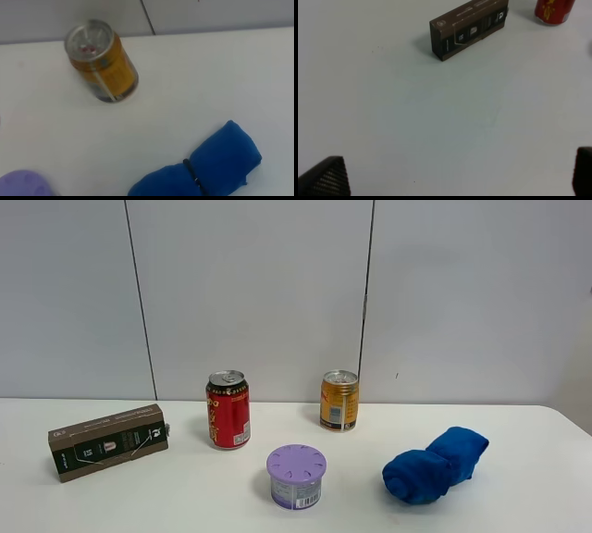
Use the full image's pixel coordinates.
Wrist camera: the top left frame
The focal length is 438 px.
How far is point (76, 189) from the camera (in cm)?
53.5
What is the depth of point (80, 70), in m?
0.514
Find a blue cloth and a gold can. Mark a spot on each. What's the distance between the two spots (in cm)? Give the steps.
Blue cloth: at (194, 178), depth ≈ 47.0 cm
Gold can: at (101, 60), depth ≈ 49.6 cm
Offset in the image plane ≈ 16.9 cm
Depth offset = 49.6 - 47.0 = 2.6 cm
Distance = √(offset in the image plane² + depth offset²) = √(16.9² + 2.6²) = 17.1 cm
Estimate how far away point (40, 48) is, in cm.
63.6
